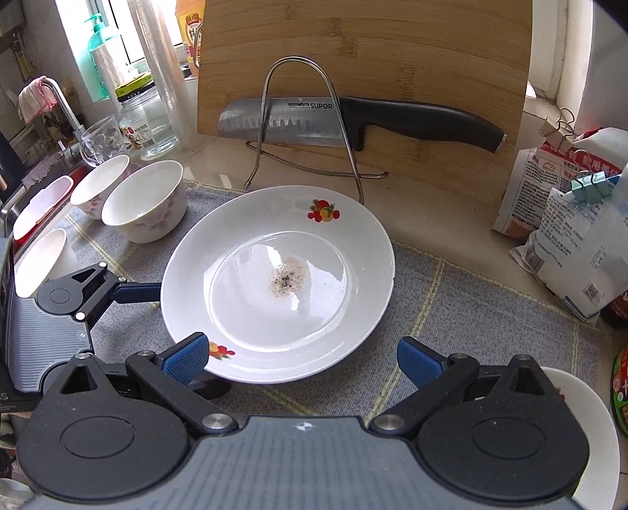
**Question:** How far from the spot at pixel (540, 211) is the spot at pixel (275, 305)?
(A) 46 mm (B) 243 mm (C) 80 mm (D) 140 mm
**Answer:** (B) 243 mm

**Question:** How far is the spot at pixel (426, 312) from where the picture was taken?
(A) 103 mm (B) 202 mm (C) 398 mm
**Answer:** (B) 202 mm

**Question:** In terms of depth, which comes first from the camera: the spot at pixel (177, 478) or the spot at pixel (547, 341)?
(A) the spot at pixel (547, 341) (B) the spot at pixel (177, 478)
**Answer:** (B) the spot at pixel (177, 478)

